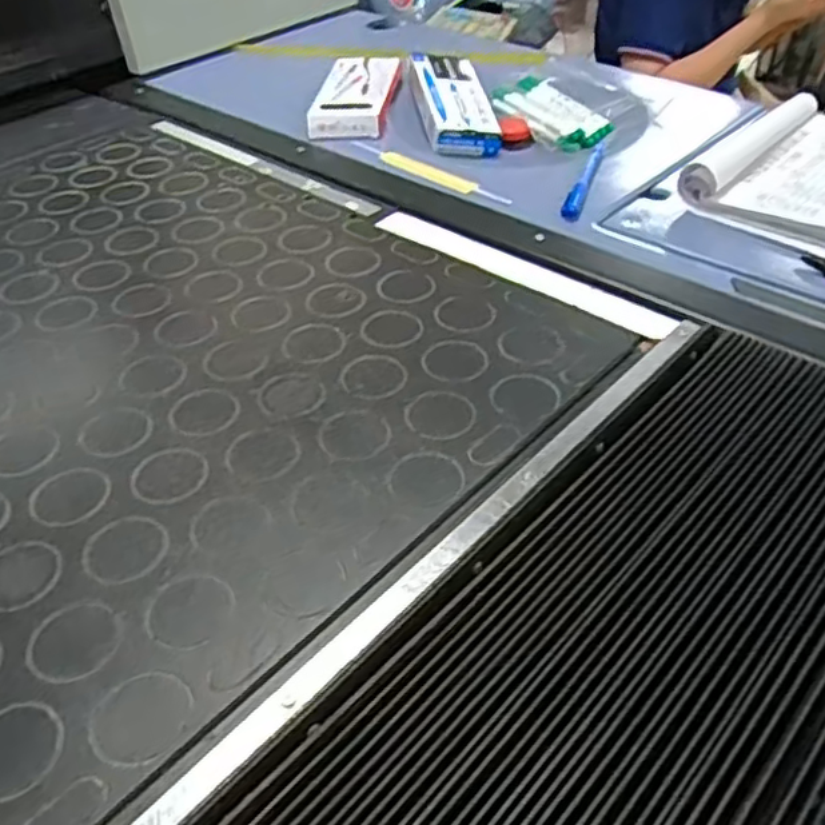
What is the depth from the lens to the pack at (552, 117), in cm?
81.7
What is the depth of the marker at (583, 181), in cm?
66.5
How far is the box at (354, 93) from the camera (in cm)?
82.0
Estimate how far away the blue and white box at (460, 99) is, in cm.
81.6
